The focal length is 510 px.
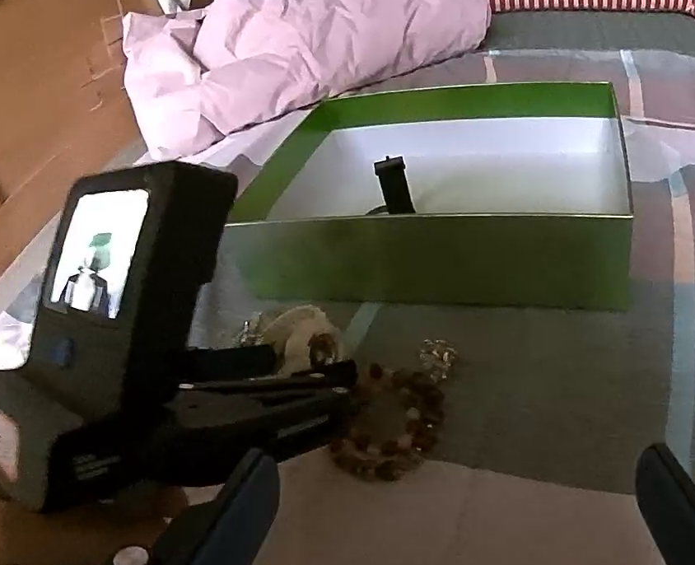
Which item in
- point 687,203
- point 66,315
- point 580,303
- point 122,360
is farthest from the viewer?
point 687,203

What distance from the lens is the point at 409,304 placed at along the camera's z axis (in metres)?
0.338

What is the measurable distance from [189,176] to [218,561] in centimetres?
11.3

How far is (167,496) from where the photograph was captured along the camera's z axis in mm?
146

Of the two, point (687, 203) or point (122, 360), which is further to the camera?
point (687, 203)

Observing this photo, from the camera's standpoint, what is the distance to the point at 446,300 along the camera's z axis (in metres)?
0.324

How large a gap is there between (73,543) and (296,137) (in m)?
0.387

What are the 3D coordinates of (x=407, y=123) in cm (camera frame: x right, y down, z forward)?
(5.2, -15.1, 46.5)

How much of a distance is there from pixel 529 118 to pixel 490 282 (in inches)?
7.90

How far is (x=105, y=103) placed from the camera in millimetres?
689

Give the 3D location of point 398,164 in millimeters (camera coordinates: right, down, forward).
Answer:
(33, -80, 336)

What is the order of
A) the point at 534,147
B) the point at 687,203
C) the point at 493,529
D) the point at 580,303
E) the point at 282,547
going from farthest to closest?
the point at 534,147 → the point at 687,203 → the point at 580,303 → the point at 282,547 → the point at 493,529

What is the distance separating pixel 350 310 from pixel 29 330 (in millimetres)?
389

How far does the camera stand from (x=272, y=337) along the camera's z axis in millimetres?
332

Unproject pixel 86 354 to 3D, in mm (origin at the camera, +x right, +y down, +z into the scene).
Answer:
(-82, 20, 140)

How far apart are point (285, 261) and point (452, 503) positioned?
19.6 centimetres

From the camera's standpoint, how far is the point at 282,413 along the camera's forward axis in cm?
17.2

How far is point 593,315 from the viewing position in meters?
0.283

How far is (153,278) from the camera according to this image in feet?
0.471

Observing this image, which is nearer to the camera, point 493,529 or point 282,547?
point 493,529

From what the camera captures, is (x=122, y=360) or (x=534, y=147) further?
(x=534, y=147)

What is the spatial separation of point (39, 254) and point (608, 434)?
0.687 m

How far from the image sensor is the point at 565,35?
27.55 inches
